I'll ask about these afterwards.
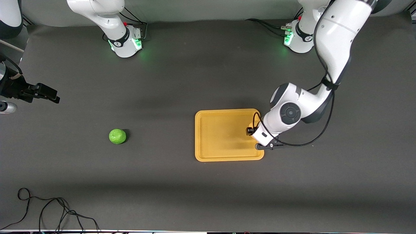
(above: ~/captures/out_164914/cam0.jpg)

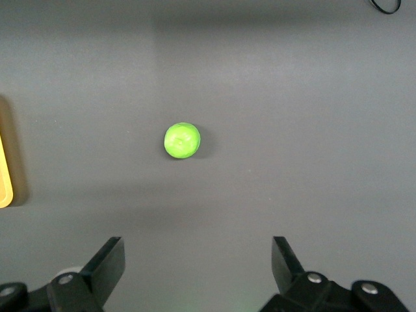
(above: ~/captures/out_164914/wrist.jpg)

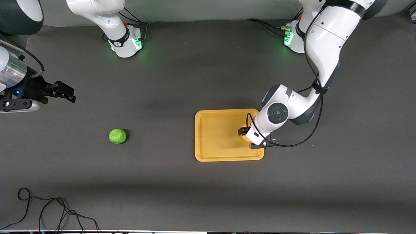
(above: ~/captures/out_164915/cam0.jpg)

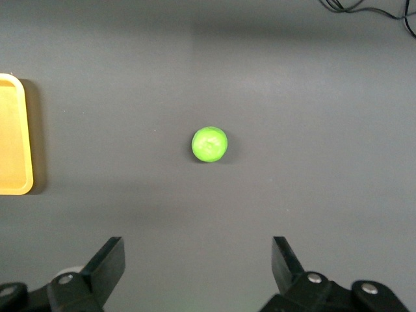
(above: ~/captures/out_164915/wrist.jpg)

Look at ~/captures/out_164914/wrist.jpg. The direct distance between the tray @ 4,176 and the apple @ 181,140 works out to 16.5 in.
